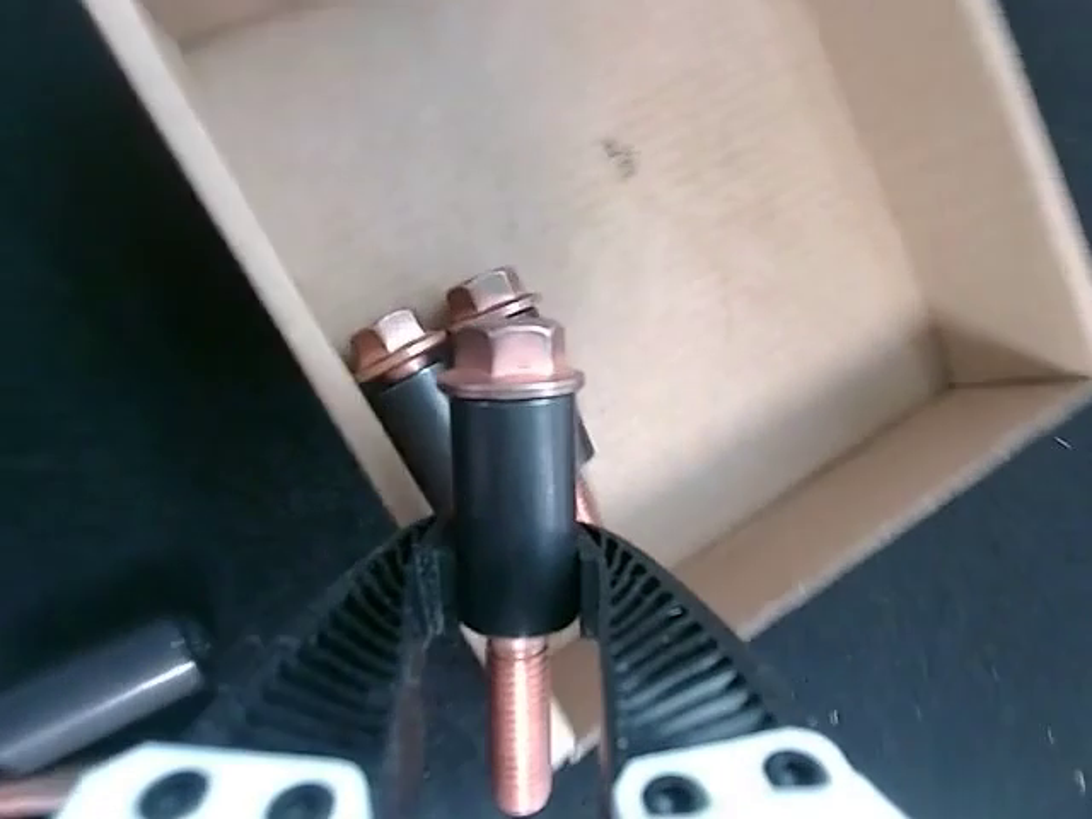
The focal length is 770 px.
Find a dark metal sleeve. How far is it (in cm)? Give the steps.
Pixel: (133, 674)
Endpoints: (77, 658), (113, 731)
Apparent span = sqrt((113 - 77)**2 + (731 - 658)**2) = 81 px
Actual span ~ 1.6 cm
Distance = focal length * actual span / apparent span = 770 * 1.6 / 81 = 15.2 cm
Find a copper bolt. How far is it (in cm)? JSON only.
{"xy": [393, 348], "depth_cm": 15.6}
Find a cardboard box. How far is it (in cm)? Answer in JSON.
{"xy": [790, 220], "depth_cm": 21.5}
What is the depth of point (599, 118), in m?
0.196
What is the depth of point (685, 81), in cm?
20.5
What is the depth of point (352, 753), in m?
0.081
